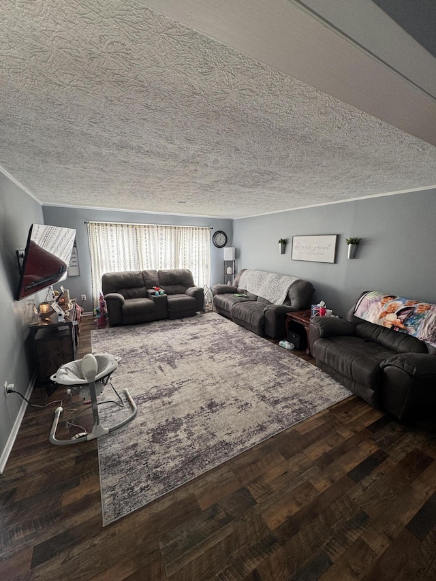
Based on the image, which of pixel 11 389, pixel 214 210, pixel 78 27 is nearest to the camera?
pixel 78 27

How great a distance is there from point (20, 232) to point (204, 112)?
2.71 meters

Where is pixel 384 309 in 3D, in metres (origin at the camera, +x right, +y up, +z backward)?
(2.06, -0.24, -2.92)

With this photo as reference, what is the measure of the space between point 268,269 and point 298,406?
347 cm

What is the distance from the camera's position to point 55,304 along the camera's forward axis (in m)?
3.02

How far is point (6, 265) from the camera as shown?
2244mm

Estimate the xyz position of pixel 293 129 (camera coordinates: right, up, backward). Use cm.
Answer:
(47, 101, -148)

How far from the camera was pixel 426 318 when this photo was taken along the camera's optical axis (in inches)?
99.3

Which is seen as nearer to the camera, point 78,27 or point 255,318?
point 78,27

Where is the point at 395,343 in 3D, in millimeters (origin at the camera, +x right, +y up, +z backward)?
(2012, -602, -2674)

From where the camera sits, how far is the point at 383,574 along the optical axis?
46.4 inches

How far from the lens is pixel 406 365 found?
6.84 feet

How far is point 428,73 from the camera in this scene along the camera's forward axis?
0.76 metres

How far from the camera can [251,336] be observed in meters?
4.19

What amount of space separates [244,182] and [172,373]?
8.09 feet

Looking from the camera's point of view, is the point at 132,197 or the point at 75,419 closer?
the point at 75,419

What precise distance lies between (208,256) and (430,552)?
5.76 m

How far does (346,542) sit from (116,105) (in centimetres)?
267

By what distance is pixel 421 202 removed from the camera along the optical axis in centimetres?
282

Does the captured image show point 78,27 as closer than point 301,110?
Yes

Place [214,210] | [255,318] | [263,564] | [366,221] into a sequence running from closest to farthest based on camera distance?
[263,564] < [366,221] < [255,318] < [214,210]

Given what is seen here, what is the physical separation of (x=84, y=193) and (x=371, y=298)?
4.28 m

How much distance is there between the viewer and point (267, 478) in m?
1.64
